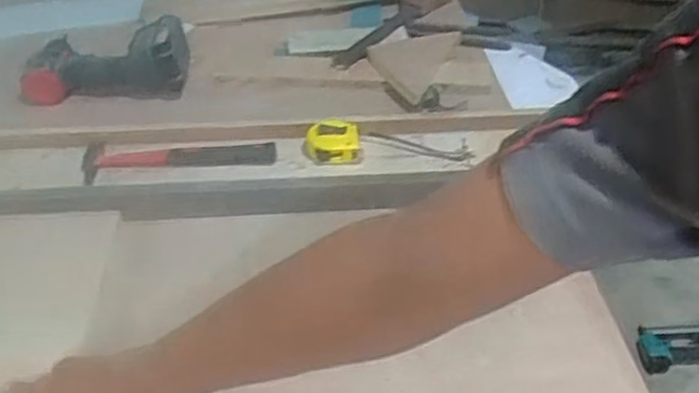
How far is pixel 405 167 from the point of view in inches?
35.65

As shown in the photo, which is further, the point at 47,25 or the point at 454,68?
the point at 47,25

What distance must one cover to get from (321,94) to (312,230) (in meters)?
0.321

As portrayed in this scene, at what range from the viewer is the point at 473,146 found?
0.915m

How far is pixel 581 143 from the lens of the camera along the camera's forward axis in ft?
0.930

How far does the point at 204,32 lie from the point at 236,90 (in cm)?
24.6

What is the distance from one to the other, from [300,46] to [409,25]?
19.7 cm

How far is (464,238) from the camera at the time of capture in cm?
32.7

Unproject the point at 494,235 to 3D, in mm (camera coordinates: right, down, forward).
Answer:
(67, 18, 317)

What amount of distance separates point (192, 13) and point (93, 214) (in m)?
0.629

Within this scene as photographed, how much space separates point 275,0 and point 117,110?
0.445 m

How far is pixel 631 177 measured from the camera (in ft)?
0.877

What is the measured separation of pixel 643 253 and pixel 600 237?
0.020m

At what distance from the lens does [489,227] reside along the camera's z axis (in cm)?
31.9

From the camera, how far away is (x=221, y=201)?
0.841 metres

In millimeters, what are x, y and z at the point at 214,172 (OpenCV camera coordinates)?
(-177, -32, 910)

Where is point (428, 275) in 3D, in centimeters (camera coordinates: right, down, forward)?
(4.0, 3.9, 34.1)

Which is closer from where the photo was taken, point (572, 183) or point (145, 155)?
point (572, 183)

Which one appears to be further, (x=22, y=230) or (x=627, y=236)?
(x=22, y=230)

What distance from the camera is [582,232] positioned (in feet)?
0.943

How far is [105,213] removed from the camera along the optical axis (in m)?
0.833

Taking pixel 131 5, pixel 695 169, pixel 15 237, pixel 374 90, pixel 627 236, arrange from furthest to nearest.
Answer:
pixel 131 5
pixel 374 90
pixel 15 237
pixel 627 236
pixel 695 169

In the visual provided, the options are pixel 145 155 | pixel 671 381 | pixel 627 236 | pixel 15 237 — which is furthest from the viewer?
pixel 671 381
